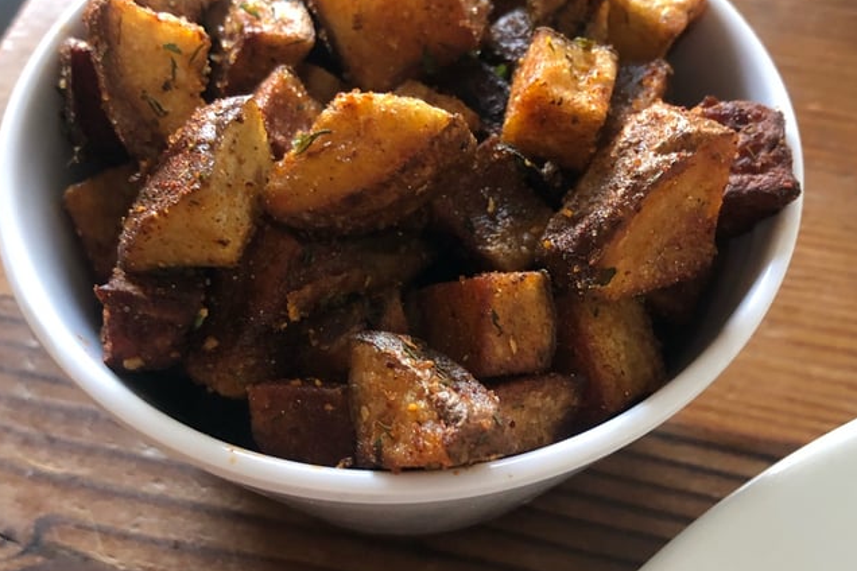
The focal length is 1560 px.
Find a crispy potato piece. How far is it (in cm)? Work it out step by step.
Pixel: (367, 164)
Edges: (267, 205), (464, 121)
Apparent size = √((464 − 267)² + (205 − 121)²) = 214 px
True size ≈ 2.9 cm
Distance from the camera = focal length × true size ÷ apparent size = 1560 × 2.9 ÷ 214 = 21.1 cm
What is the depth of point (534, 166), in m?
0.225
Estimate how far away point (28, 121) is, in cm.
22.8
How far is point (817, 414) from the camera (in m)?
0.252
